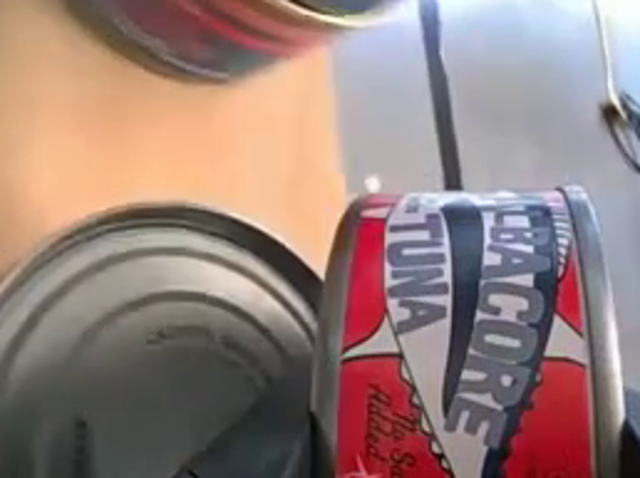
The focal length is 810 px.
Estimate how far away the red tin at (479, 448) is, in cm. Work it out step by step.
True size ≈ 3.1 cm
Edge pixels: (316, 448), (616, 448)
Size in the image = 616 − 316 = 300 px
Distance = focal length × true size / size in the image = 810 × 3.1 / 300 = 8.4 cm
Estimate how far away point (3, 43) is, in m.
0.153
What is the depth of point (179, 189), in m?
0.176
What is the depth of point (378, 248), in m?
0.095
